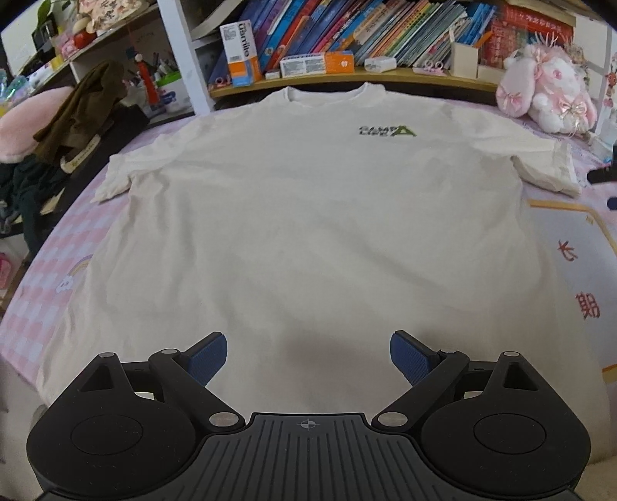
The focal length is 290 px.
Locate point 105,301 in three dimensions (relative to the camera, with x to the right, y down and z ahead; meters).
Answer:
(-0.206, 0.036, 0.237)

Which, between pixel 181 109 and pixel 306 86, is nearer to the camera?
pixel 306 86

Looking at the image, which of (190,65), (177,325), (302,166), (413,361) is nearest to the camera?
(413,361)

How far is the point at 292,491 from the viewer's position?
3.9 cm

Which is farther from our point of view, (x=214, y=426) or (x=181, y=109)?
(x=181, y=109)

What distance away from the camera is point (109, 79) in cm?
39.8

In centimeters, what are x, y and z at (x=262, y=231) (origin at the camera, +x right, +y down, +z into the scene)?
(-4.3, -3.1, 26.2)

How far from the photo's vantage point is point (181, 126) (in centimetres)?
51.1

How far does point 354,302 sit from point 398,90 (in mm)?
488

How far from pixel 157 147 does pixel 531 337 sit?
60.2 cm

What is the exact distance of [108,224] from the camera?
0.328 meters

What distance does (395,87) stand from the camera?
1.559 feet

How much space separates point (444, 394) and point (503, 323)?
0.469 feet

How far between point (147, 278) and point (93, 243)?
0.507 feet

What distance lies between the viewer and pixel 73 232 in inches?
13.32

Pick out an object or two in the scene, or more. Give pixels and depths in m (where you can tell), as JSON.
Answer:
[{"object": "brown garment", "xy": [81, 112]}, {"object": "bookshelf", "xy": [386, 76], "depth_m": 0.452}, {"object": "pink checked mat", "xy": [50, 293]}, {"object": "cream t-shirt", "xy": [309, 216], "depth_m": 0.265}]

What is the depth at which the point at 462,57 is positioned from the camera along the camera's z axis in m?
0.396

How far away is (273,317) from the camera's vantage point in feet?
0.669
